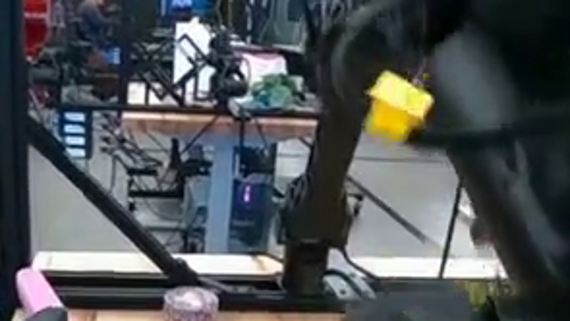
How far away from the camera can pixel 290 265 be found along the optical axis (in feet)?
2.612

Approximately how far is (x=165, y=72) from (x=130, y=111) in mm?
305

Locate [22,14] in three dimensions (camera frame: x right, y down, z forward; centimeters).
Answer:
(-27.4, -15.4, 63.9)

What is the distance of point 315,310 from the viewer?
786 mm

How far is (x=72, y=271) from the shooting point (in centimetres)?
77.4

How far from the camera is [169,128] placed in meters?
2.164

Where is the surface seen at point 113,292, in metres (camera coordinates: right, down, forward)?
(-0.209, 0.160, 0.736)

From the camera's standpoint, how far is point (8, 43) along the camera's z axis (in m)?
0.629

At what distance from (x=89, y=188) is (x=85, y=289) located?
0.138 m

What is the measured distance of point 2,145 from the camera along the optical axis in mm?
646

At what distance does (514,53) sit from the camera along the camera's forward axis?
0.892 ft

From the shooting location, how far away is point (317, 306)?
0.784 metres

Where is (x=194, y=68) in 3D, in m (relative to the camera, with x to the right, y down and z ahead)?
(-0.349, -0.345, 2.407)

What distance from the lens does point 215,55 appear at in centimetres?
247.5
